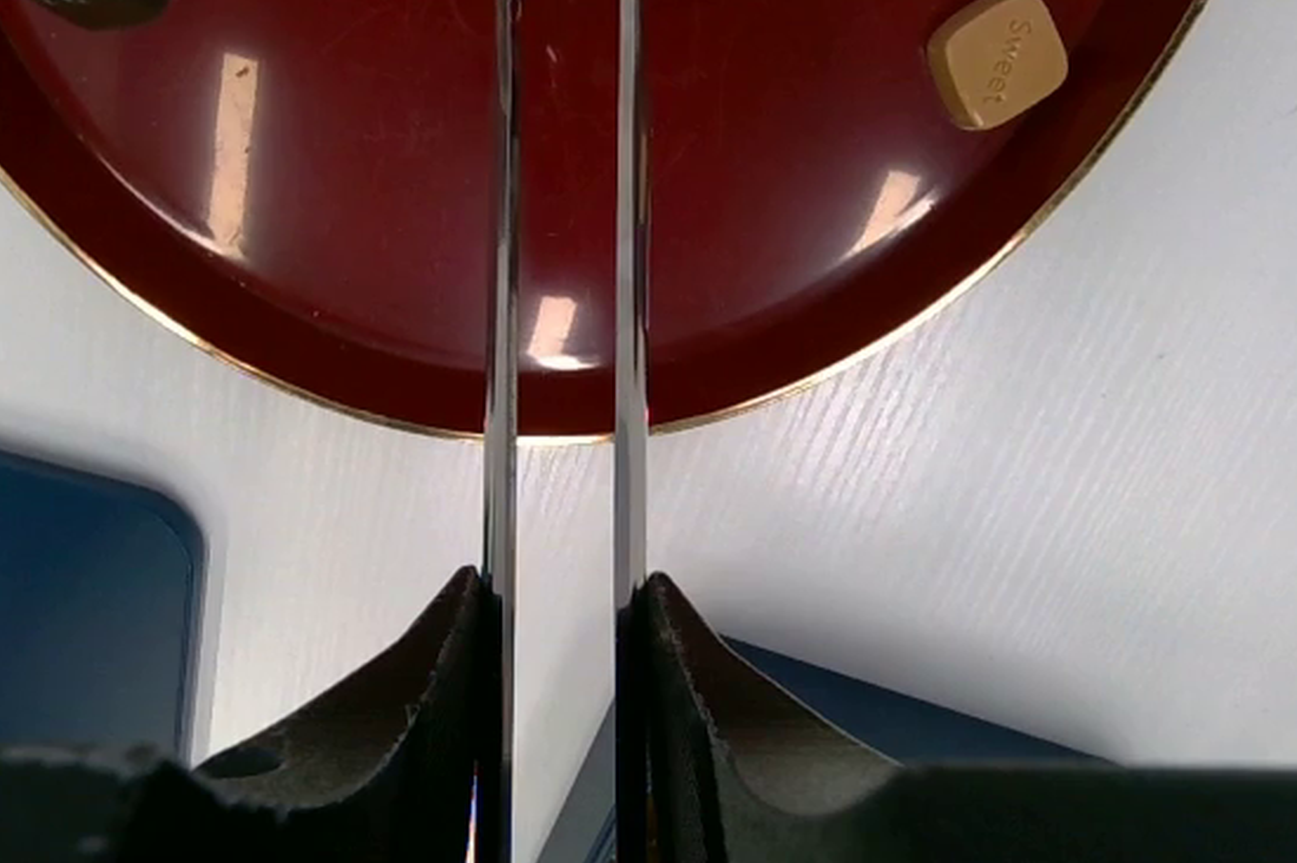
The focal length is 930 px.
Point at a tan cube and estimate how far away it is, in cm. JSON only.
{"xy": [998, 60], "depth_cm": 20.6}
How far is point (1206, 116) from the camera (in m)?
0.22
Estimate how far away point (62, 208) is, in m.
0.22
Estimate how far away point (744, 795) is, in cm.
6.4
